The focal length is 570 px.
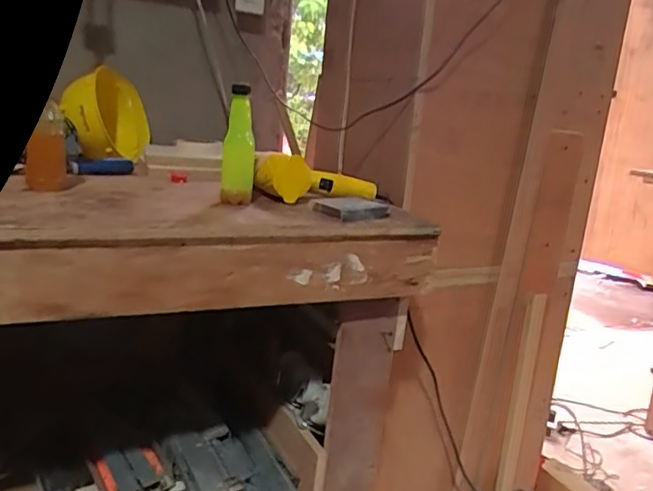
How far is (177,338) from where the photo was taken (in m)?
1.303

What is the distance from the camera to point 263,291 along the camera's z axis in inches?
32.51

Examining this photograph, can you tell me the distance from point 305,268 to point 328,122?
0.647 metres

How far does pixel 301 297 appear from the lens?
0.863 meters

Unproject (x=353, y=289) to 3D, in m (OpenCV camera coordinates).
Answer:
(0.043, 0.069, 0.896)

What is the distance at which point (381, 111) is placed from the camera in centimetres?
125.6

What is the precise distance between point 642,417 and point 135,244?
6.241 ft

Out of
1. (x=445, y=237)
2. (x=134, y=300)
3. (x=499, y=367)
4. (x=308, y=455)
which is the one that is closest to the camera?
(x=134, y=300)

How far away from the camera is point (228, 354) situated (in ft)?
4.177

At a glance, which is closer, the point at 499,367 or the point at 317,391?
the point at 317,391

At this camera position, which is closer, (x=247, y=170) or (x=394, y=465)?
(x=247, y=170)

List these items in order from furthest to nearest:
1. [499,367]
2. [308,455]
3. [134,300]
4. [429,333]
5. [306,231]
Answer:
[499,367] > [429,333] > [308,455] > [306,231] > [134,300]

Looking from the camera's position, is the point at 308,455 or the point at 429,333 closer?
the point at 308,455

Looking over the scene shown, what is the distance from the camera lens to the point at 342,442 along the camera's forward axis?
104.9 centimetres

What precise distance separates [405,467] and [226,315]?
1.734ft

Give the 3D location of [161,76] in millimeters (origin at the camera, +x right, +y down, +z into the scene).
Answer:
(-398, -407, 1385)

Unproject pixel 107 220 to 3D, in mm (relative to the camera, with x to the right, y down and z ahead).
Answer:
(-295, -34, 776)

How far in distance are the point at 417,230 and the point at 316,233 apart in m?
0.173

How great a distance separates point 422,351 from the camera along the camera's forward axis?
1.254 metres

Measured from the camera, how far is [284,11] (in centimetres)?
147.5

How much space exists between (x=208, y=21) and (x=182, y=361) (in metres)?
0.780

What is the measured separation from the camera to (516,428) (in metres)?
1.467

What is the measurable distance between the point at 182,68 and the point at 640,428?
1.821 meters
